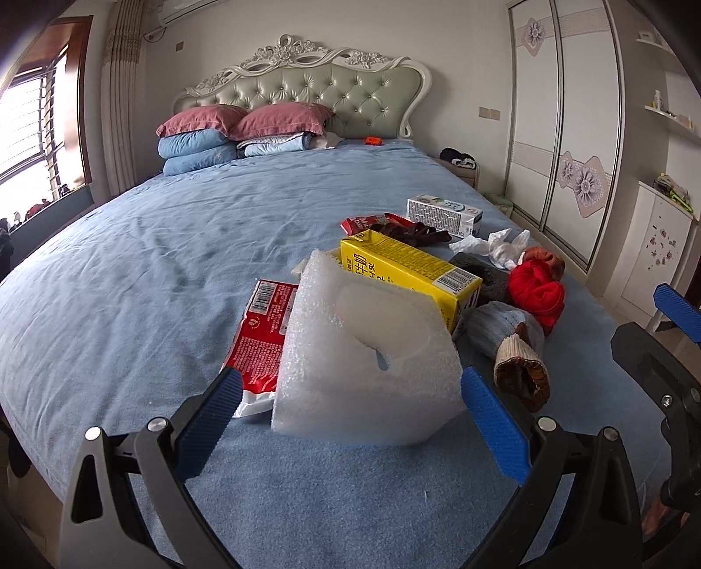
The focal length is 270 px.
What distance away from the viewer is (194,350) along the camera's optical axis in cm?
19.3

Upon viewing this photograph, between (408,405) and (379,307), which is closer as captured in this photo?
(408,405)

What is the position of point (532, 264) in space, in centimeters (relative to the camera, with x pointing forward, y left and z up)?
(21.0, -16.7, 2.7)

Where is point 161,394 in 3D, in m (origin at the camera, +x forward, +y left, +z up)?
(0.153, 0.142, -0.075)

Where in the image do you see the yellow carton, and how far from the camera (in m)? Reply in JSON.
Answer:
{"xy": [412, 271], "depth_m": 0.187}

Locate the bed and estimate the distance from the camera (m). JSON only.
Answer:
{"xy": [153, 262], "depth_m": 0.334}

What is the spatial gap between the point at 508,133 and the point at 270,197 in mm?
2192

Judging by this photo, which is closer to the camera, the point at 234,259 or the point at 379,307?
the point at 379,307

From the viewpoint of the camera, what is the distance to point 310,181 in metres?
0.668

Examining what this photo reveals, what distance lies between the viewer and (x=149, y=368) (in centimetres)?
17.2

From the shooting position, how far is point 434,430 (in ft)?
0.382

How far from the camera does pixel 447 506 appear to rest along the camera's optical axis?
0.315ft

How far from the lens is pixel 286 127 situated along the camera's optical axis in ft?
4.451

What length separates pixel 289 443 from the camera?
0.436 feet

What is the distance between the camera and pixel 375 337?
0.114 m

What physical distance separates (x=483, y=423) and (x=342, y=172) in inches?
31.12

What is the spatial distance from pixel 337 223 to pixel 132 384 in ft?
1.130

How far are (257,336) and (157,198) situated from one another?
0.947 meters

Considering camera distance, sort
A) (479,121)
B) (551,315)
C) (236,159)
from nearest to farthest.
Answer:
(551,315) → (236,159) → (479,121)
